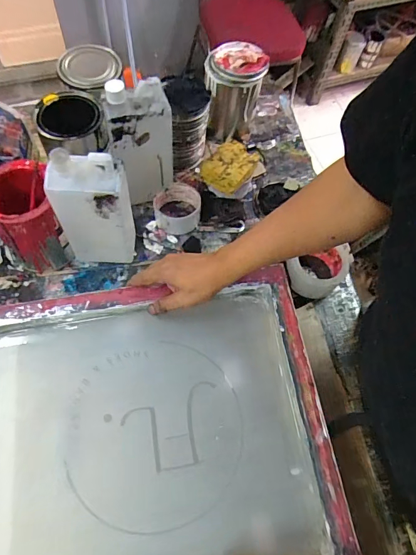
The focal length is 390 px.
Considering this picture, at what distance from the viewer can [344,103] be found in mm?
2212

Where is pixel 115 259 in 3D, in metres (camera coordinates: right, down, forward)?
(-0.158, -0.032, 0.663)

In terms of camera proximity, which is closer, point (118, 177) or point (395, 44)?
point (118, 177)

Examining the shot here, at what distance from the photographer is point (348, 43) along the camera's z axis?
201.9 cm

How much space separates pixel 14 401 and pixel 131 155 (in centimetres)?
39.8

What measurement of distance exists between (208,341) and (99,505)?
25.3cm

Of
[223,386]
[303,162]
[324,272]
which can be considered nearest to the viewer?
[223,386]

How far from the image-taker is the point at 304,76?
2081 mm

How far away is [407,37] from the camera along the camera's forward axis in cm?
226.7

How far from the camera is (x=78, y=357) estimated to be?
0.571 m

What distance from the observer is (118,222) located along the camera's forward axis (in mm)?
566

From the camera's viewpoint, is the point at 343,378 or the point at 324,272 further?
the point at 324,272

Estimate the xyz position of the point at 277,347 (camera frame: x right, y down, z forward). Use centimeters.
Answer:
(10.5, 10.6, 58.4)

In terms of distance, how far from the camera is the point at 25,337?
588 mm

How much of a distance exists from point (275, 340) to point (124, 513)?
1.006 feet

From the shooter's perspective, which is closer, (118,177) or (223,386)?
(118,177)

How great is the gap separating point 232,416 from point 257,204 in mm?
402

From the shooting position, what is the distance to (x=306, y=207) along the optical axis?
48.7 cm

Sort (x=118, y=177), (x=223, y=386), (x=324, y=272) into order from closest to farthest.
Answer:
(x=118, y=177), (x=223, y=386), (x=324, y=272)

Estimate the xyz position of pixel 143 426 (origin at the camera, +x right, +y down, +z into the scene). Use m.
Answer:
(-0.089, 0.206, 0.535)

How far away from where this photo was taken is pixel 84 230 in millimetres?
576

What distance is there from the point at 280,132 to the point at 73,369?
2.153ft

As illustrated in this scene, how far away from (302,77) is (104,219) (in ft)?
6.351
